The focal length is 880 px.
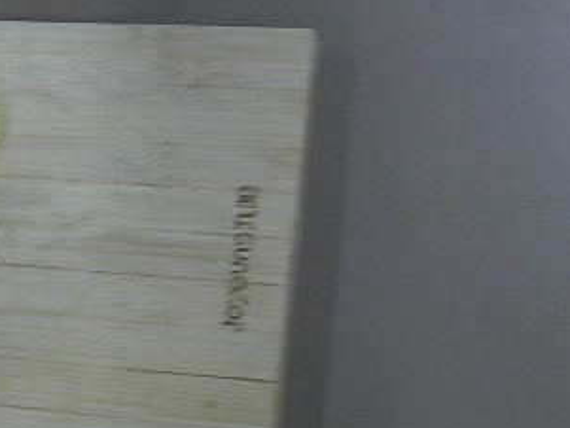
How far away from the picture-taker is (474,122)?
1.396 feet

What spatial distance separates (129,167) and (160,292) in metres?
0.068

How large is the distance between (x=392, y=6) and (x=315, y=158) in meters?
0.089

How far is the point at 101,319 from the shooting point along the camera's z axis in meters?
0.414

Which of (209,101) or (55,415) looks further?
(209,101)

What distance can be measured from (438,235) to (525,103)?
7.8 centimetres

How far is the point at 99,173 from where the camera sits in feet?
1.449

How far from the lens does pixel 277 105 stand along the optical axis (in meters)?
0.432

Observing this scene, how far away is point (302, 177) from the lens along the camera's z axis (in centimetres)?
41.8

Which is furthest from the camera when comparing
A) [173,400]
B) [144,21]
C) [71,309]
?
[144,21]

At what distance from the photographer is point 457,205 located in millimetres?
414

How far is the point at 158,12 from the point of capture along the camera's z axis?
47.7 centimetres

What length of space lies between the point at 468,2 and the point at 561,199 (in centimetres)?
11.3

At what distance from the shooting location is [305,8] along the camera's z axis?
462mm

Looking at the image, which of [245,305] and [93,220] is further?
[93,220]

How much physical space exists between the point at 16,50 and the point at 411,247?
0.232m

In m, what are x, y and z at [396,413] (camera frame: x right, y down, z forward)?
(0.050, 0.090, 0.387)

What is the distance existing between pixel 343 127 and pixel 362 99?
0.057 ft

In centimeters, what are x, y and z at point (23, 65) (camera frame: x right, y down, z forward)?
(-13.5, -7.6, 47.1)

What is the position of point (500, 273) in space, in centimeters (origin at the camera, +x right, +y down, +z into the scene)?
(10.0, 2.7, 39.9)

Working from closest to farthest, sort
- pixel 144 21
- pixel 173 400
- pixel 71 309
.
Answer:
pixel 173 400
pixel 71 309
pixel 144 21

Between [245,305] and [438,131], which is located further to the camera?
[438,131]

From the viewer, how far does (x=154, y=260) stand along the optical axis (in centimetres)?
41.8
